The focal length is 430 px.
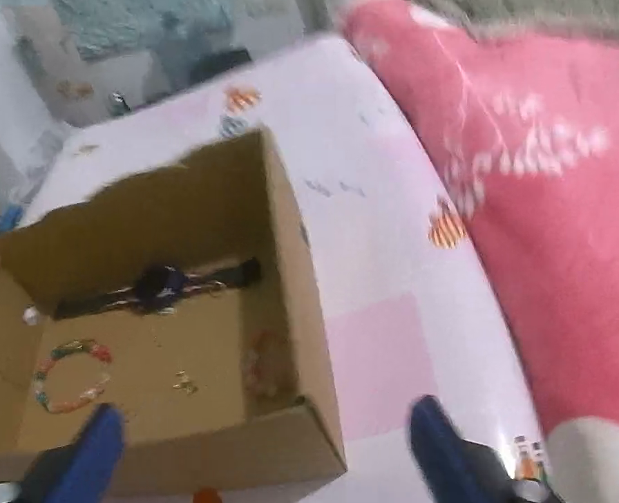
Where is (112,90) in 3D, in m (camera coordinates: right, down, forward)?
(-0.950, -0.830, 1.845)

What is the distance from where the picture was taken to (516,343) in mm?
250

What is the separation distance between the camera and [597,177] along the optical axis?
296 mm

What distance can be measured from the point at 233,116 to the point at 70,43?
156.4 cm

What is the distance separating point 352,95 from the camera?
1.676 feet

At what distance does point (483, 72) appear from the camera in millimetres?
444

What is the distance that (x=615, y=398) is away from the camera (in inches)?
7.20

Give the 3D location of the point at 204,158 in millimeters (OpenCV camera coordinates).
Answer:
(-77, -71, 309)

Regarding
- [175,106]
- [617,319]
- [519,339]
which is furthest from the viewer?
[175,106]

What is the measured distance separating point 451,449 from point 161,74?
2126mm

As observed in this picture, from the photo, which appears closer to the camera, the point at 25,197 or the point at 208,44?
the point at 25,197

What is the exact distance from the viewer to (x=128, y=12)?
1.607 meters

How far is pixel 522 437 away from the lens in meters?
0.202

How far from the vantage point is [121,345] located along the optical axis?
1.101 feet

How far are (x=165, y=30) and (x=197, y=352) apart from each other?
1.796m

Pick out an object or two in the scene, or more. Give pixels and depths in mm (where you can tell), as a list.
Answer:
- coloured bead bracelet (71,379)
- open cardboard box (199,462): 181 mm
- black watch (157,286): 354 mm

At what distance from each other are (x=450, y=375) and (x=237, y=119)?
0.455 meters

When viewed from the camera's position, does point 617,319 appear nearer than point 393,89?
Yes
